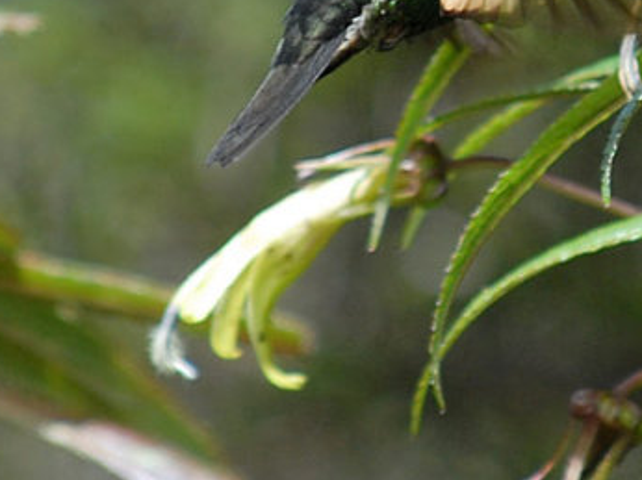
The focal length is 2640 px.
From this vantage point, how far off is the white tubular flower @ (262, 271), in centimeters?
Approximately 55.3 cm.
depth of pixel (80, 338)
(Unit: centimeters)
Approximately 74.7 cm.
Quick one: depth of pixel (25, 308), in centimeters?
Roughly 74.4 cm from the viewpoint.
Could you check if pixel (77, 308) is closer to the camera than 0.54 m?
No.
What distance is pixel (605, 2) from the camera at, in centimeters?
That's 52.1 cm.
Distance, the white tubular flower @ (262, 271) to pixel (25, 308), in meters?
My estimate is 0.216 m.
